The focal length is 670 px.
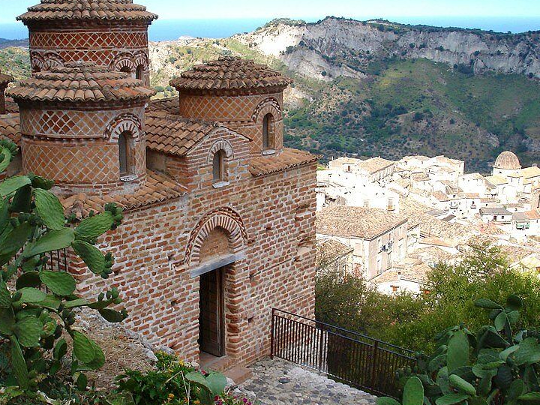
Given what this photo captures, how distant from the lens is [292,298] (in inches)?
496

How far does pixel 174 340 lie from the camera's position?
10.2 metres

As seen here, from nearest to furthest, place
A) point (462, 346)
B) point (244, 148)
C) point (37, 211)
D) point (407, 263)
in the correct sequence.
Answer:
point (37, 211) < point (462, 346) < point (244, 148) < point (407, 263)

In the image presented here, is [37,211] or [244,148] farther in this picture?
[244,148]

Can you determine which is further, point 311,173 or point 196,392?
point 311,173

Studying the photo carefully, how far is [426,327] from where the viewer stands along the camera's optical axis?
50.4 feet

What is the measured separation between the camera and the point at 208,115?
37.9 ft

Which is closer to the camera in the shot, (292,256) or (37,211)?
(37,211)

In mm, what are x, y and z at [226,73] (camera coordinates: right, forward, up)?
(-737, 11468, 2189)

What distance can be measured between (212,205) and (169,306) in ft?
5.49

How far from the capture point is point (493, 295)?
50.7ft

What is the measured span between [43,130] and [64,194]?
92cm

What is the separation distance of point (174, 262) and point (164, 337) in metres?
1.14

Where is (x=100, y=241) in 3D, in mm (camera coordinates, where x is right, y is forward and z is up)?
(-2225, 8763, -508)

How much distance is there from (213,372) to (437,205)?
62.0m

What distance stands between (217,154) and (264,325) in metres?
3.31

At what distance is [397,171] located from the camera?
77.9m

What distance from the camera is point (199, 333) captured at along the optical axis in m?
11.5

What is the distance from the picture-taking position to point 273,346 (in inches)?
473

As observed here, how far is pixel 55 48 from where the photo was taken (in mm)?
11225

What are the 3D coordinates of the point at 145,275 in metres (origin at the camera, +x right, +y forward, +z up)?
(-1.79, 9.58, -1.05)

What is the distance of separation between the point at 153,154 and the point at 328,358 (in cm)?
520

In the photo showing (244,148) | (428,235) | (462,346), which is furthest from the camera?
(428,235)
